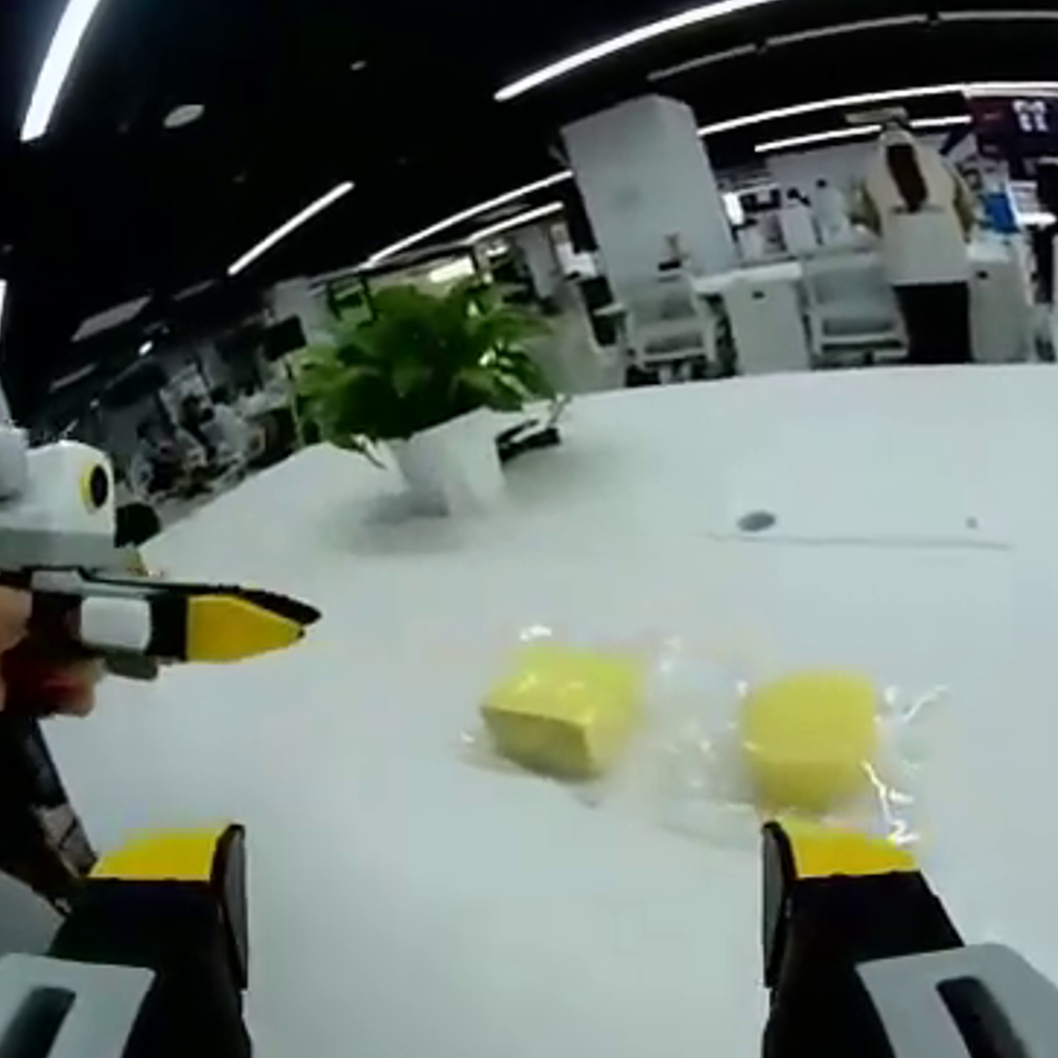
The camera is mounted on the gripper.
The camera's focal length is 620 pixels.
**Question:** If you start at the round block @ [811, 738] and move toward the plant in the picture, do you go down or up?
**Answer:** Up

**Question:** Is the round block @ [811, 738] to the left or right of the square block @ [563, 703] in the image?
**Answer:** Right

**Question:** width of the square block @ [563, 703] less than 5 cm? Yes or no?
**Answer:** No

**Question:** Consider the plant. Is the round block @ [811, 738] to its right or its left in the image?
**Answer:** Right

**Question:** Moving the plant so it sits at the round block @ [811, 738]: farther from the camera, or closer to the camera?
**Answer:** Closer

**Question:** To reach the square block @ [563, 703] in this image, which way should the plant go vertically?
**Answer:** Down

